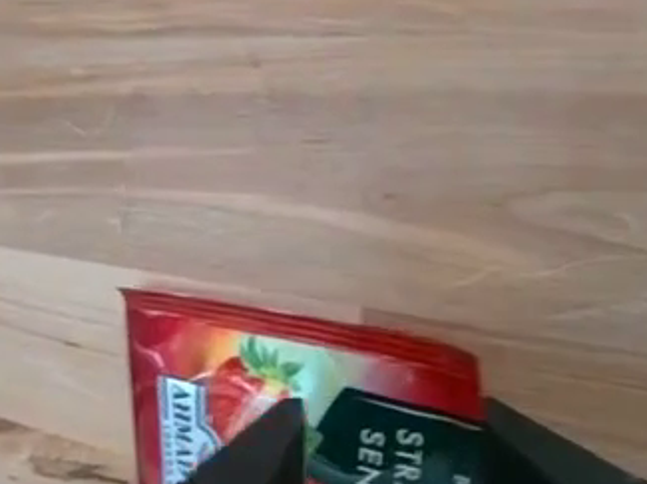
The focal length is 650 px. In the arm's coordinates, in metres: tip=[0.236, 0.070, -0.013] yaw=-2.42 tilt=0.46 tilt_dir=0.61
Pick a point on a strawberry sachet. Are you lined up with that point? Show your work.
Strawberry sachet: at (375, 475)
Going straight down, the gripper lands at: (399, 420)
Gap right in the image ~ -0.002 m
Gap up in the image ~ -0.008 m
Image right, in the arm's axes = (cos(yaw), sin(yaw)) = (cos(-2.42), sin(-2.42)) = (-0.751, -0.661)
Image up, in the arm's axes = (-sin(yaw), cos(yaw)) = (0.661, -0.751)
Move = gap right * image right + gap up * image up = -0.002 * (-0.751, -0.661) + (-0.008) * (0.661, -0.751) = (-0.004, 0.007) m
Goal = tip + move = (0.236, 0.070) + (-0.004, 0.007) = (0.232, 0.077) m
Distance to move = sqrt((-0.004)**2 + 0.007**2) = 0.008 m
Lined up (within 0.02 m)? 0.008 < 0.02, so yes
